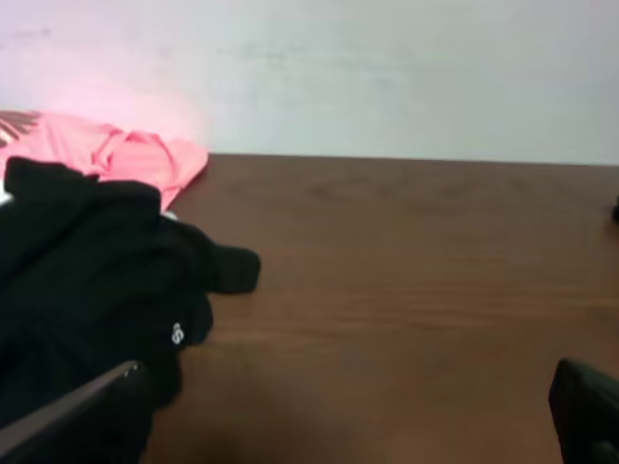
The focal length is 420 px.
[INFO] distance from camera to the spot at column 468, row 218: 55 centimeters
[INFO] distance from camera to the spot at column 209, row 228: 47 centimeters
[INFO] straight-line distance the spot at column 53, row 436 to the spot at column 209, row 228: 41 centimeters
[INFO] nearest pick (the spot at column 53, row 436, the spot at column 550, row 83): the spot at column 53, row 436
[INFO] lens-to-spot at column 78, row 145 distance: 53 centimeters
[INFO] depth to the spot at column 573, row 289: 45 centimeters
[INFO] depth to the spot at column 561, row 39: 60 centimeters
